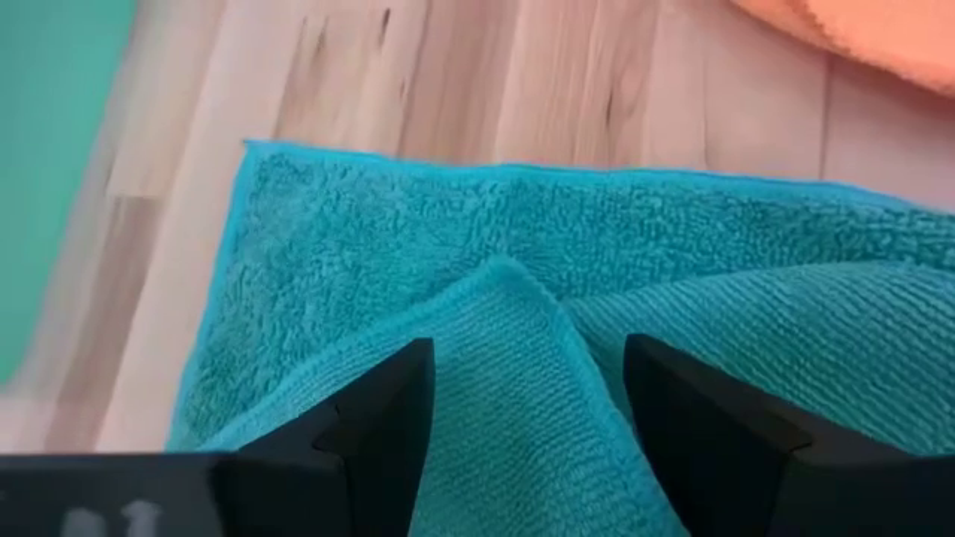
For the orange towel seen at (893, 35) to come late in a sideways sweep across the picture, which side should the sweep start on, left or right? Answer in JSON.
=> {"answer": "left"}
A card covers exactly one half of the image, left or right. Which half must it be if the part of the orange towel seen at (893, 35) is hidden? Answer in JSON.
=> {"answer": "right"}
